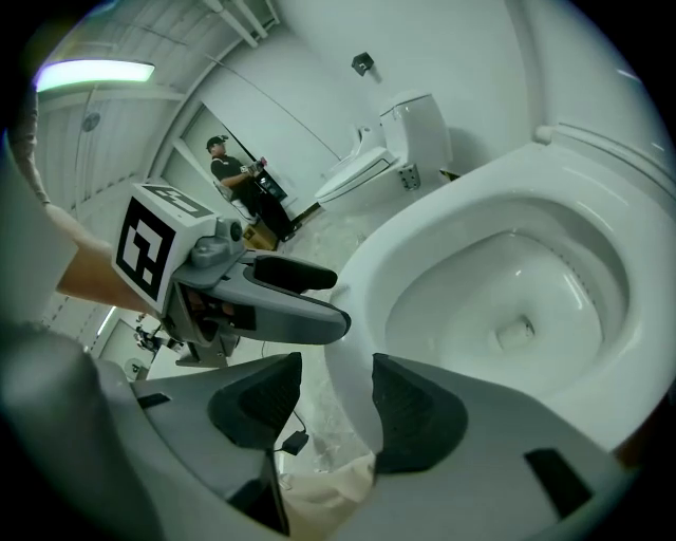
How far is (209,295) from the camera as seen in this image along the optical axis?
8.0cm

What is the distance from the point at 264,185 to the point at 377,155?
2.23 meters

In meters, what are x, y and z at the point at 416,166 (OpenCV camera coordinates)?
(0.329, -0.436, 0.553)

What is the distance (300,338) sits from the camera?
0.326 ft

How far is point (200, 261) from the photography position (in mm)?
85

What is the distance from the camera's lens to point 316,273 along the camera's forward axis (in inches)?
7.23

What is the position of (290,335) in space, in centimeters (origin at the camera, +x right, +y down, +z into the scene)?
(-3.0, 4.2, 9.7)

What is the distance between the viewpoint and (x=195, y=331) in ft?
0.28

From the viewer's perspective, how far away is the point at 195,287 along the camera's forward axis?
75 mm

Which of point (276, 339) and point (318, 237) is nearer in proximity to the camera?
point (276, 339)

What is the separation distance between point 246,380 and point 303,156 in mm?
2621

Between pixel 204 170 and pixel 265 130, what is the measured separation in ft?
4.14

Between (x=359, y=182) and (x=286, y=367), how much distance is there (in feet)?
2.54

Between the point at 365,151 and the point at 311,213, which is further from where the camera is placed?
the point at 311,213

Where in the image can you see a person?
[238,174]

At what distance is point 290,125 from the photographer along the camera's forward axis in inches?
65.58

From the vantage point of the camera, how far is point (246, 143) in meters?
1.74

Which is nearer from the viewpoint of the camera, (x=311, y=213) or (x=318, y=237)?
(x=318, y=237)
